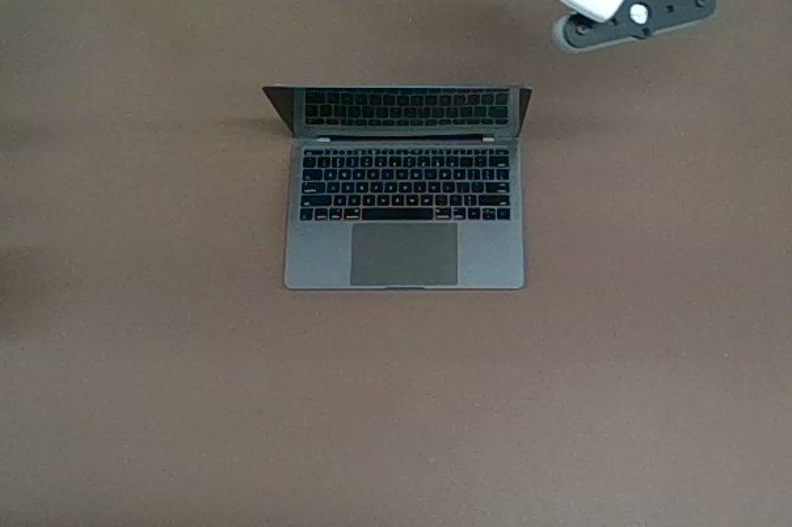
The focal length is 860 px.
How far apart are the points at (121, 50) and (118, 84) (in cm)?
5.1
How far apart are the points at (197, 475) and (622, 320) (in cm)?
55.3
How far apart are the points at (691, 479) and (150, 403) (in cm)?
65.9
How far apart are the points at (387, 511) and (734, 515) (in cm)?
40.7
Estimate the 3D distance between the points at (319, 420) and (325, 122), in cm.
39.5
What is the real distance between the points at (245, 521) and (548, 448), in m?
0.37
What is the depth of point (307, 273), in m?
1.09
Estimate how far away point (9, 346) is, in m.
1.07
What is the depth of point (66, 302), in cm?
108.6
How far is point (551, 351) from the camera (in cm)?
106.6
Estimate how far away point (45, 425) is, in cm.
103.8
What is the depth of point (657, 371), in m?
1.06
